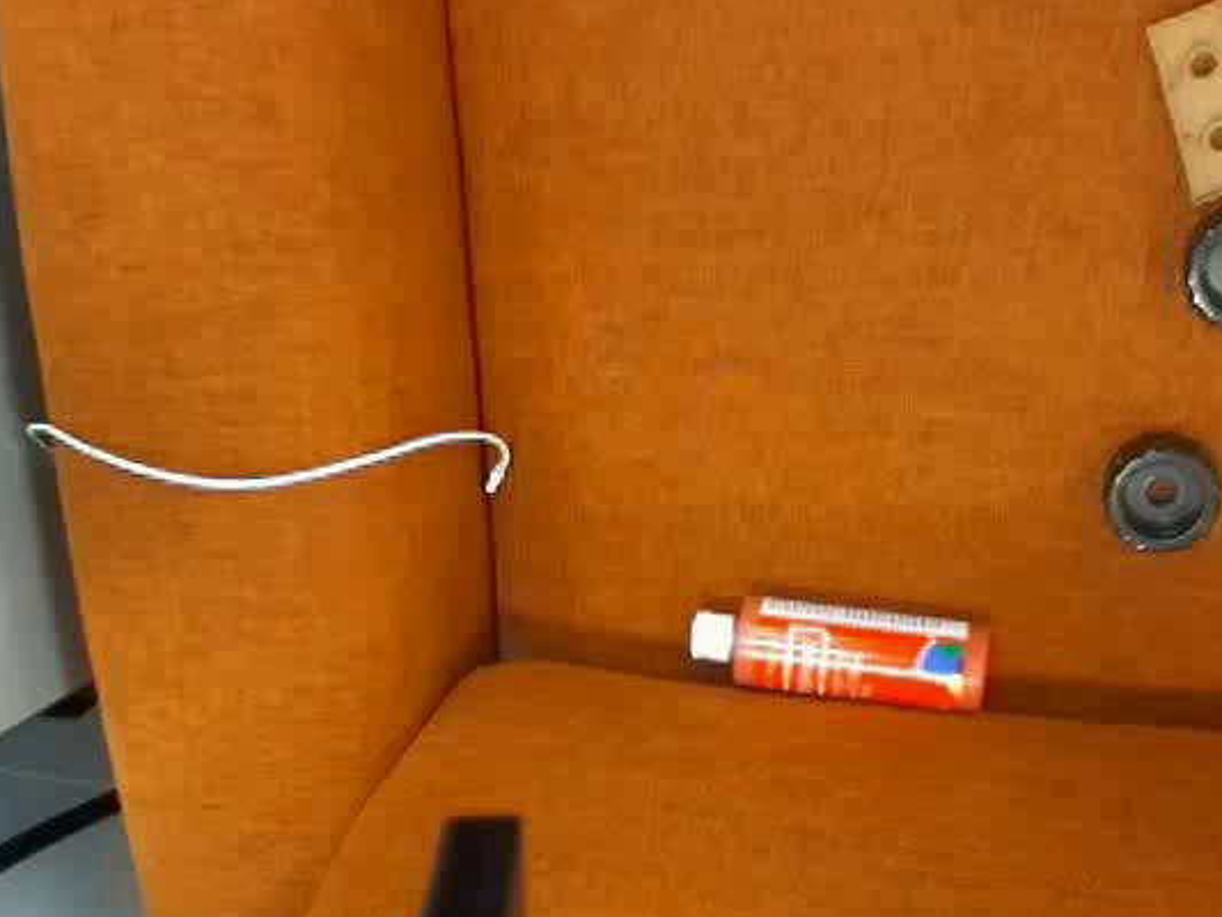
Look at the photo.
Measuring horizontal pixel position from the image's left edge, is the orange bottle at pixel (854, 652) farther from that edge than the black wheel?
no
In which direction, left or right, would the black wheel travel across the frame if it were taken away from the middle?
right
If objects were handed over in order from the top of the image to the bottom, which of the orange bottle at pixel (854, 652) or the black wheel would be handed over first?
the black wheel
